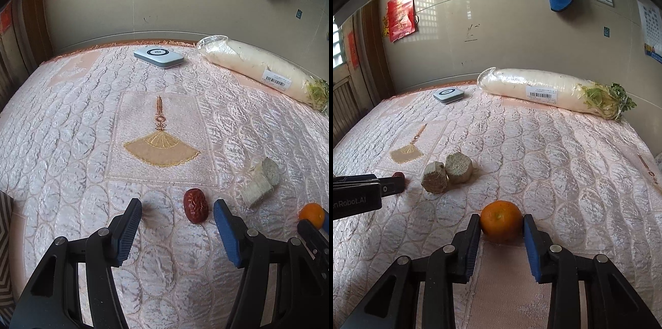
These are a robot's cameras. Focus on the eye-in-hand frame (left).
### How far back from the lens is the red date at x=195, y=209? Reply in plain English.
From where the picture was taken, the red date at x=195, y=209 is about 4.4 inches away.

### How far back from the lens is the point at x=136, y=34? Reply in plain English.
From where the picture was taken, the point at x=136, y=34 is about 16.7 inches away.

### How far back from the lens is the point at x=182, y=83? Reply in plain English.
From where the picture was taken, the point at x=182, y=83 is about 8.5 inches away.

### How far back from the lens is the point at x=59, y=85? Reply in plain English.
From where the picture was taken, the point at x=59, y=85 is about 8.7 inches away.

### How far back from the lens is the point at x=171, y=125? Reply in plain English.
From where the picture was taken, the point at x=171, y=125 is about 6.7 inches away.

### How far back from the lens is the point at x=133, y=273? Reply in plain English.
From where the picture was taken, the point at x=133, y=273 is about 3.9 inches away.

